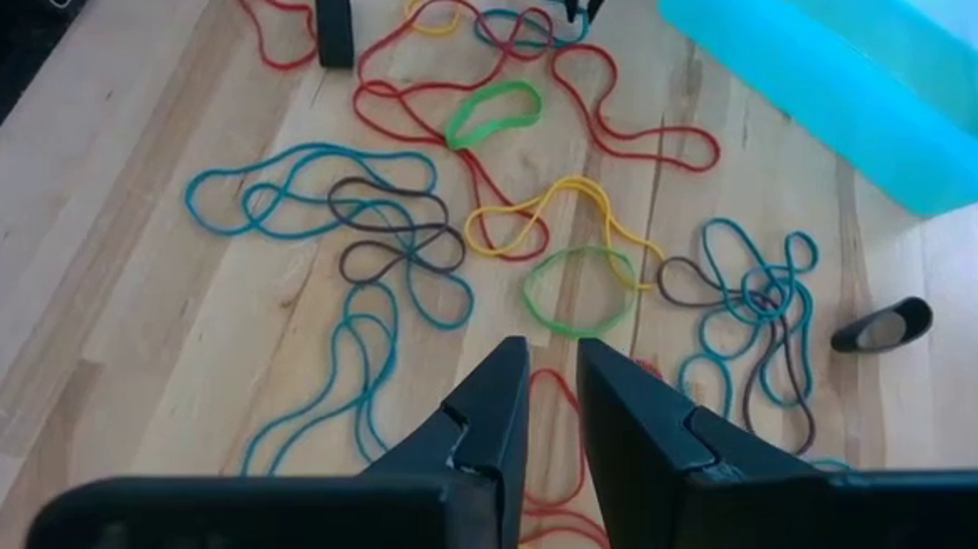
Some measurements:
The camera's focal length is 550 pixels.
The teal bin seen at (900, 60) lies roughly 0.427 metres from the fingertips.
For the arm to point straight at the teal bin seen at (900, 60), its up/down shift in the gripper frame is 0.064 metres up.
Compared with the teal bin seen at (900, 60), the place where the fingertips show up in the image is lower.
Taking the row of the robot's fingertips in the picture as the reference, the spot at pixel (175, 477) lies below it.
